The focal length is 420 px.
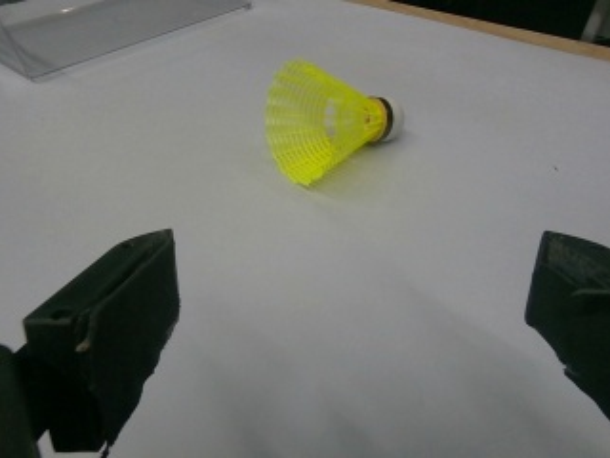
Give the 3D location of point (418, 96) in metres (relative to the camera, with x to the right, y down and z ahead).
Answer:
(0.084, -0.098, 0.305)

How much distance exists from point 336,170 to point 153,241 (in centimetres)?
17.0

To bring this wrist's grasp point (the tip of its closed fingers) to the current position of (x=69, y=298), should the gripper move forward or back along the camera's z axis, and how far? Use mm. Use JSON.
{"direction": "back", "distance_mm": 47}

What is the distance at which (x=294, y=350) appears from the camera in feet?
0.53

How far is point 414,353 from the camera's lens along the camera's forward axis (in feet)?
0.52

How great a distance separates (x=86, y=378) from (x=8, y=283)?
16.3 cm

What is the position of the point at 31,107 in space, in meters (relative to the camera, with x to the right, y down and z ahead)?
(-0.202, -0.090, 0.307)

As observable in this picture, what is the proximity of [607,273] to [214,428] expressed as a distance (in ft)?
0.41

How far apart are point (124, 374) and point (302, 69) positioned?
192 millimetres

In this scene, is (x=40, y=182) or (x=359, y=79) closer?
(x=40, y=182)

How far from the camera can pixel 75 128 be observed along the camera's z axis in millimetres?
284

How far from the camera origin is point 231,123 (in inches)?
11.14

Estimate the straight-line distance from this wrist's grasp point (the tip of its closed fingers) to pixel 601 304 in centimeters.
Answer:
5.9

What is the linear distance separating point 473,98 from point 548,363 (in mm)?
210

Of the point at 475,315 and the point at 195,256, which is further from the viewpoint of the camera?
the point at 195,256

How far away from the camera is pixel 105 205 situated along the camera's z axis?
0.23 m

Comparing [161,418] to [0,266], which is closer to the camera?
[161,418]

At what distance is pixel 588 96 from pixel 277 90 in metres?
0.23

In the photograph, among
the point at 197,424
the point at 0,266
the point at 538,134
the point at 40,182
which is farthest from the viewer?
the point at 538,134

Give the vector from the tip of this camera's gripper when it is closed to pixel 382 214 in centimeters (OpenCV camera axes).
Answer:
(3.0, -1.4, 10.1)

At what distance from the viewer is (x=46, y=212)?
0.22m

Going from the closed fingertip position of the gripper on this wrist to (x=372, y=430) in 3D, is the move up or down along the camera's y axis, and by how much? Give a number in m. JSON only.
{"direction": "down", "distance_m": 0.061}

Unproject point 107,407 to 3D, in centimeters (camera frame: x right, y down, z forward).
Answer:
(-3.1, 2.8, 6.5)

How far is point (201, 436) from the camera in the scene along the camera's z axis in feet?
0.46

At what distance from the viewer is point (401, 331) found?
16.5 cm

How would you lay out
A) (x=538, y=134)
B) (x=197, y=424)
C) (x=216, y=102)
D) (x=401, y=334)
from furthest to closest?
(x=216, y=102)
(x=538, y=134)
(x=401, y=334)
(x=197, y=424)

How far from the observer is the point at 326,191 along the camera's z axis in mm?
228
